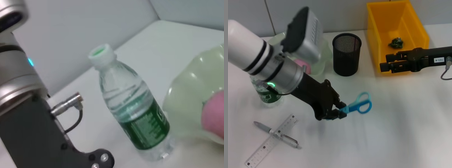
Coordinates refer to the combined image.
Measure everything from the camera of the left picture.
**Question:** How wide should I open the fingers to get around the bottle at (133, 112)? Answer in cm. Answer in JSON.
**Answer:** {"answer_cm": 5.8}

**Question:** Report the longest visible dimension of the bottle at (133, 112). Answer in cm. Answer in JSON.
**Answer:** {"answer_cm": 18.2}

**Question:** How far away does the bottle at (133, 112) sit from the point where this was shot? Answer in cm. Answer in JSON.
**Answer:** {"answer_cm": 43.9}

